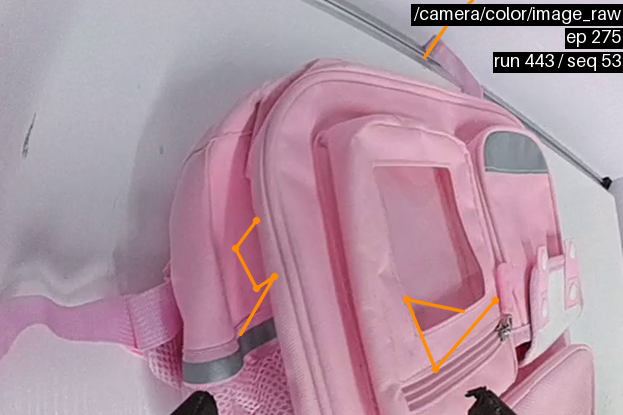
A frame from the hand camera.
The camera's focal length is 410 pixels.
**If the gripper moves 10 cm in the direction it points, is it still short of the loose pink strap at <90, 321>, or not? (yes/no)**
No.

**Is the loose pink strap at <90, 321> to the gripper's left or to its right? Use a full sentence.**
To reach the loose pink strap at <90, 321>, the hand has to go left.

